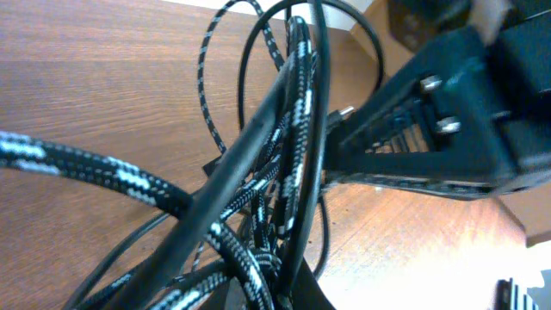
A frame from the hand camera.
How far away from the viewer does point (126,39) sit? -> 37.3 centimeters
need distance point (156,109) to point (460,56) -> 31.0 centimeters
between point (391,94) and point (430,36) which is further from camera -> point (430,36)
